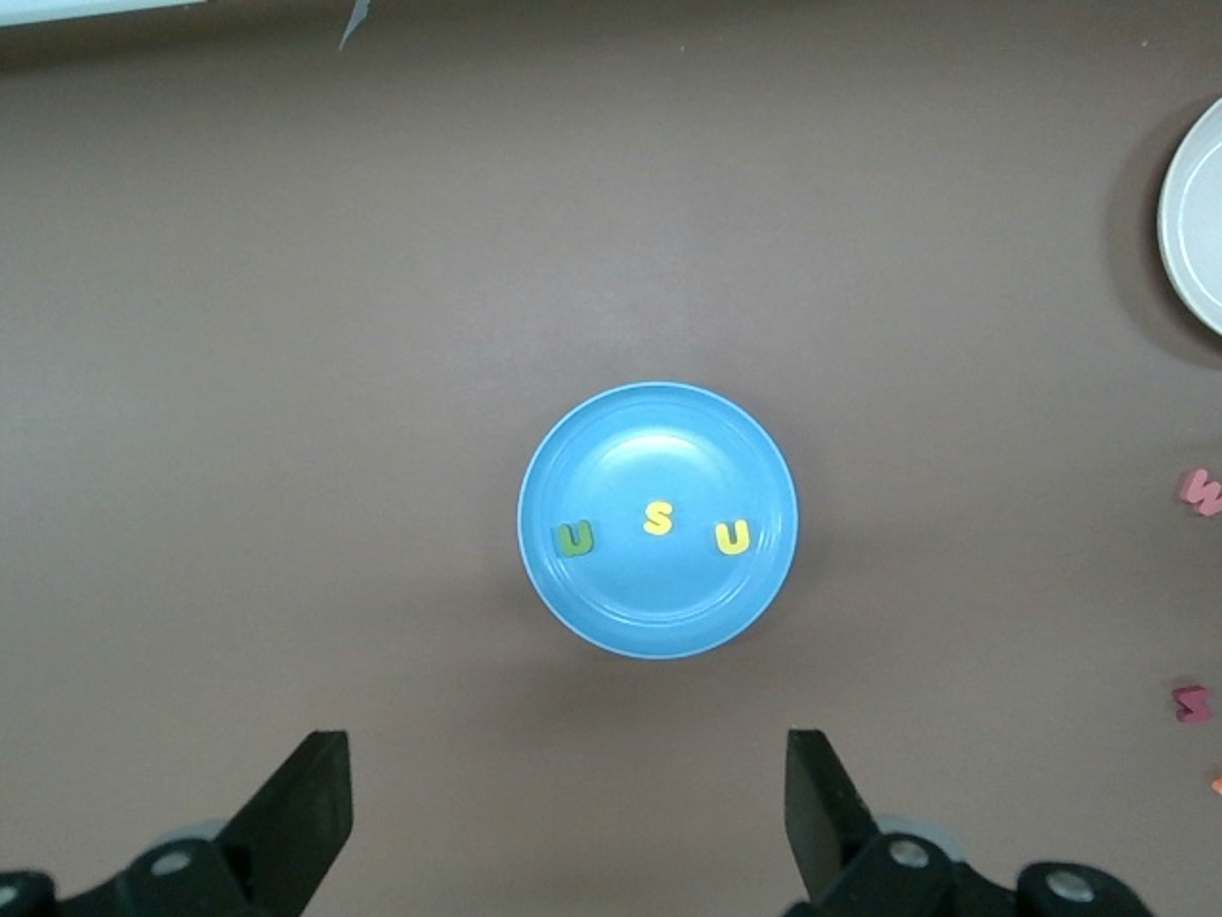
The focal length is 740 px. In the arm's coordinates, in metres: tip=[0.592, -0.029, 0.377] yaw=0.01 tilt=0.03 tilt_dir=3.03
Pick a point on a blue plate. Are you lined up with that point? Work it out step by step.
Blue plate: pixel (650, 430)
Where the gripper would land: (620, 508)
Gap right in the picture ≈ 0.023 m
Gap up in the picture ≈ 0.056 m
Picture right, in the arm's axes = (cos(yaw), sin(yaw)) = (cos(0.01), sin(0.01)) = (1.000, 0.010)
Picture up, in the arm's axes = (-sin(yaw), cos(yaw)) = (-0.010, 1.000)
Move = gap right * picture right + gap up * picture up = 0.023 * (1.000, 0.010) + 0.056 * (-0.010, 1.000) = (0.022, 0.056) m
Target = tip + move = (0.592, -0.029) + (0.022, 0.056) = (0.614, 0.027) m
Length of the move = sqrt(0.022^2 + 0.056^2) = 0.060 m
Lined up (within 0.02 m)? 0.060 >= 0.02, so no
